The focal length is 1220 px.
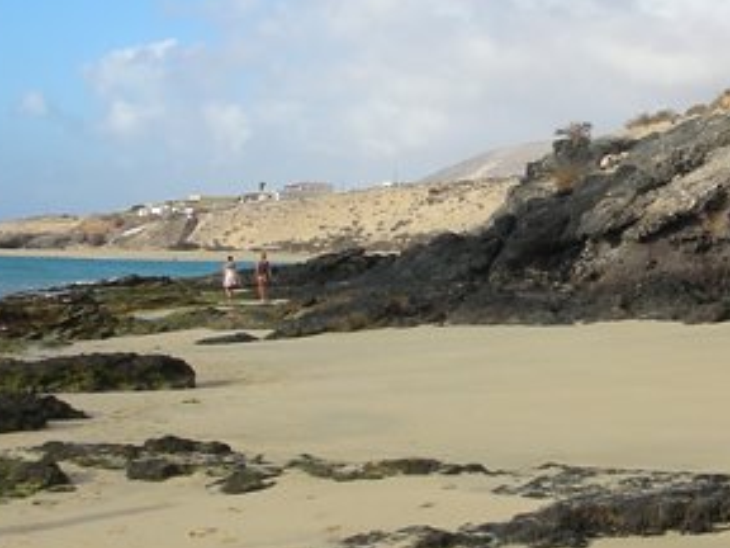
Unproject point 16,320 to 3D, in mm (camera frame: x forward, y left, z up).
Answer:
(23974, 6732, -905)

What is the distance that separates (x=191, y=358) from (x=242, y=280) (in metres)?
19.3

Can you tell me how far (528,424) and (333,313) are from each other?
11035 mm

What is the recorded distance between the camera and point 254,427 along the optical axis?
11.0m

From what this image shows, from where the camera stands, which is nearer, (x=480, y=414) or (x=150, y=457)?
(x=150, y=457)

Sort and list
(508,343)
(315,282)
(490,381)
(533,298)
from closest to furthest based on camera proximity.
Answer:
(490,381) → (508,343) → (533,298) → (315,282)

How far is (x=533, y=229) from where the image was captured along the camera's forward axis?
24.0m

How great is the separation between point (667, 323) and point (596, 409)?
652cm

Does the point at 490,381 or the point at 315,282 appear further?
the point at 315,282

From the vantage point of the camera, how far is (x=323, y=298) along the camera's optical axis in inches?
1045

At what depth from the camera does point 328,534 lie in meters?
6.42

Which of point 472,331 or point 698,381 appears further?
point 472,331

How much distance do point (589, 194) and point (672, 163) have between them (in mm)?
2010

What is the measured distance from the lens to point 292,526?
668cm

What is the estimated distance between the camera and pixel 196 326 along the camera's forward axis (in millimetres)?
23690

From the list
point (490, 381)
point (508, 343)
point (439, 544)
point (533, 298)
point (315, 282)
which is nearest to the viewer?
point (439, 544)

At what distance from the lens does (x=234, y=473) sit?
8.32 metres

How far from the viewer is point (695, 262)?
65.1 ft

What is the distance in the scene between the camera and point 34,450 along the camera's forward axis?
9616mm

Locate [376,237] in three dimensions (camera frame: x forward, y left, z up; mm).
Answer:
(77711, -753, 2340)

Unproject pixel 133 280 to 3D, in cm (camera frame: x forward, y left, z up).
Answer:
(3857, 724, -20)

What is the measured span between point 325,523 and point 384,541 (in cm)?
68

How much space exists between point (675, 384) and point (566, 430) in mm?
2253
